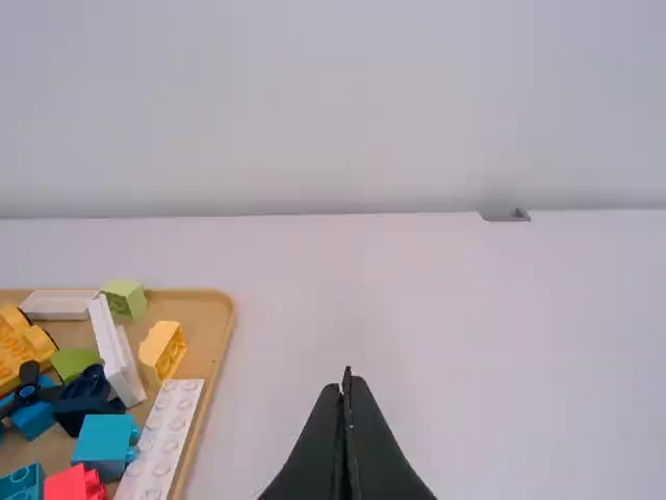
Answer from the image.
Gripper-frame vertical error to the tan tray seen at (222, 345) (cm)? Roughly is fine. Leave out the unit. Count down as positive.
15
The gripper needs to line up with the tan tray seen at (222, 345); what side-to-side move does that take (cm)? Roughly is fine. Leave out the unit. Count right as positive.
-10
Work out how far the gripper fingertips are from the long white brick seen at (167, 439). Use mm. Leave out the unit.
230
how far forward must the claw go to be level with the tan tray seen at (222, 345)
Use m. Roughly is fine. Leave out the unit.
0.21
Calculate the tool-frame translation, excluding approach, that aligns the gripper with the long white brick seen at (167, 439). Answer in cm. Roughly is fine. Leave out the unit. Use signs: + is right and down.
(-12, 16)
